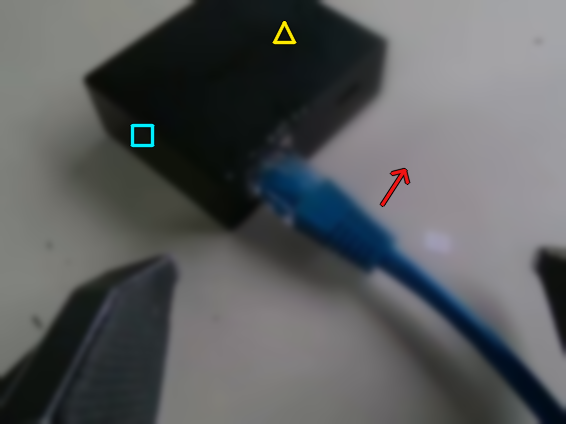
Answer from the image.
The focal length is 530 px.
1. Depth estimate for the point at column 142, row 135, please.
It's 12.4 cm away.
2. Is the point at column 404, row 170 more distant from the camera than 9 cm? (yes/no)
yes
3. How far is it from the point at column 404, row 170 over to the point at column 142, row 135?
Somewhere around 6.2 cm.
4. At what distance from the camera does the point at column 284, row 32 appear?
That's 13.5 cm.
